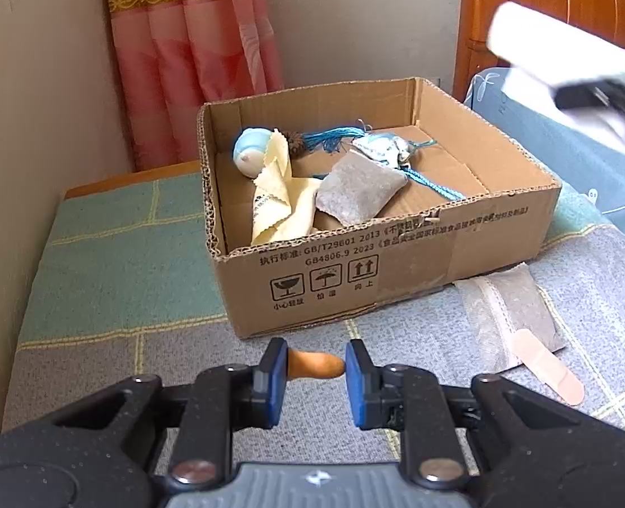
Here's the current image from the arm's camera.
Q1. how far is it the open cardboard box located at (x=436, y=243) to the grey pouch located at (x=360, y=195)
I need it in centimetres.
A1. ~9.3 cm

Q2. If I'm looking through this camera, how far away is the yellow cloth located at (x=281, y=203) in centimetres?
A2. ~32.6 cm

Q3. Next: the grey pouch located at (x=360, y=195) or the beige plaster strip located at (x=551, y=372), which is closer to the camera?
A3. the beige plaster strip

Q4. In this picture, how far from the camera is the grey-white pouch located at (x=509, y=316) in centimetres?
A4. ~26.0 cm

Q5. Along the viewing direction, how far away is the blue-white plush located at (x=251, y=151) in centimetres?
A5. ~36.1 cm

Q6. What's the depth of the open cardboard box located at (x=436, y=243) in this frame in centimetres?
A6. ~26.2 cm

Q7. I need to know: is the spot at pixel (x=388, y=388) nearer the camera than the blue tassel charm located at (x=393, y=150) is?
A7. yes

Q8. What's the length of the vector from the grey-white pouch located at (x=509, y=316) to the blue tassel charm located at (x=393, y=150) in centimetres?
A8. ~19.1 cm

